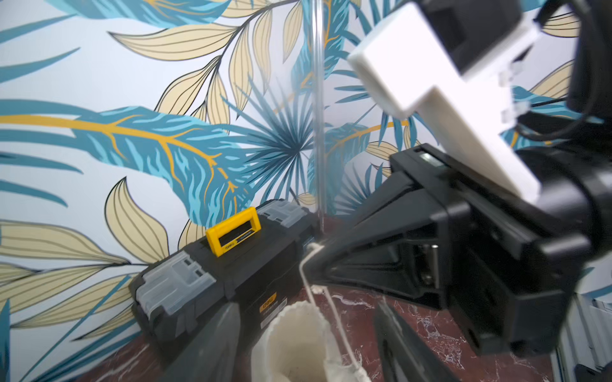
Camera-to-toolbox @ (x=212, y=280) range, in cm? 39.1cm
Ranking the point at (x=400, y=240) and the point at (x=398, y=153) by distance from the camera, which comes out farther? the point at (x=398, y=153)
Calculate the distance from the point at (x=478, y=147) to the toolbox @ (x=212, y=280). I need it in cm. 42.4cm
